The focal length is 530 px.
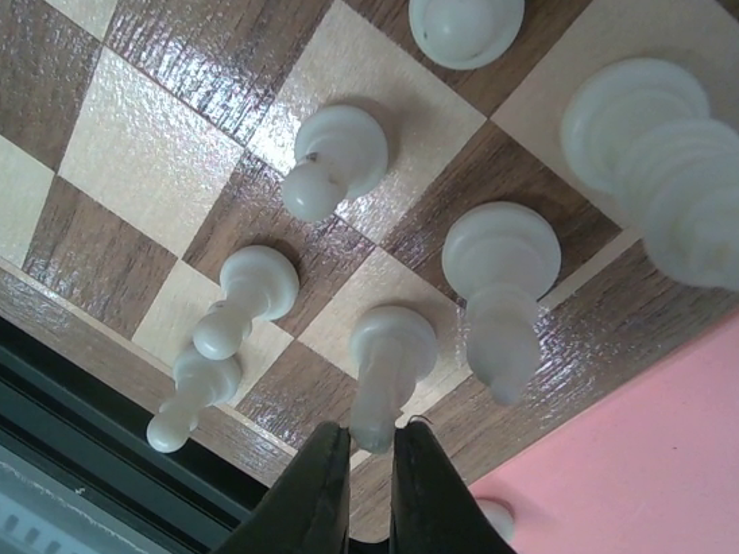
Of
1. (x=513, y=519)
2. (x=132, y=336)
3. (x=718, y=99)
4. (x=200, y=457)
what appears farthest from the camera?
(x=200, y=457)

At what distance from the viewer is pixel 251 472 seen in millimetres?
145

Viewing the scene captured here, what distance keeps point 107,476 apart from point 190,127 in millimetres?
173

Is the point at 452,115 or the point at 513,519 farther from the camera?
the point at 513,519

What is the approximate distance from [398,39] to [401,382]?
0.058 meters

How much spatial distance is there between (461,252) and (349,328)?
0.034 metres

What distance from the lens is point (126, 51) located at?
0.295 feet

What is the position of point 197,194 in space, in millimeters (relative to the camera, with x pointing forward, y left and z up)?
(102, 33, 16)

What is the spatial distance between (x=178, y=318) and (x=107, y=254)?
0.068 feet

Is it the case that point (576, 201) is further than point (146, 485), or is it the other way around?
point (146, 485)

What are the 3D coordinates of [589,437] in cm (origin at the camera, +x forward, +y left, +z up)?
(14.1, -5.9, -4.3)

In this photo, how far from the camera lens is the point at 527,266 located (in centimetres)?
8.2

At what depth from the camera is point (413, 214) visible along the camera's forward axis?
0.312ft

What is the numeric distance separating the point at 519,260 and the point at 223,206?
5.7 centimetres

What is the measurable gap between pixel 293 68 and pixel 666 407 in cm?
11.8

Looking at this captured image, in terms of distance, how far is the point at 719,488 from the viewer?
14.0cm

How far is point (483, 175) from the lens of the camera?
0.089 m

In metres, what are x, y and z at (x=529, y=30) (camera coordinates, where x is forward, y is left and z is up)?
(0.076, -0.023, 0.036)

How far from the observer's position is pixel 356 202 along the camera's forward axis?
96 millimetres

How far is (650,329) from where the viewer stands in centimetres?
9.7

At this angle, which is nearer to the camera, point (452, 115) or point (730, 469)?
point (452, 115)

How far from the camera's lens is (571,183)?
0.086 metres

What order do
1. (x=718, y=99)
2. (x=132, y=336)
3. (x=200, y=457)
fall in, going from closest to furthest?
1. (x=718, y=99)
2. (x=132, y=336)
3. (x=200, y=457)
